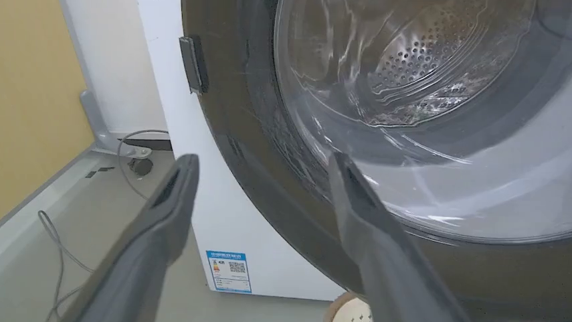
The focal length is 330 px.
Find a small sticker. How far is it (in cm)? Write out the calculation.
Location: (229, 272)
Opposite edges: (211, 271), (247, 271)
Size in the image = 247 - 211 = 36 px
Actual size ~ 6.5 cm
Depth = focal length * actual size / size in the image = 330 * 6.5 / 36 = 59.6 cm
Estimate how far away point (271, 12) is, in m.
0.336
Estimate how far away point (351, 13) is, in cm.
36.1
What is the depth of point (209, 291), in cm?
64.4
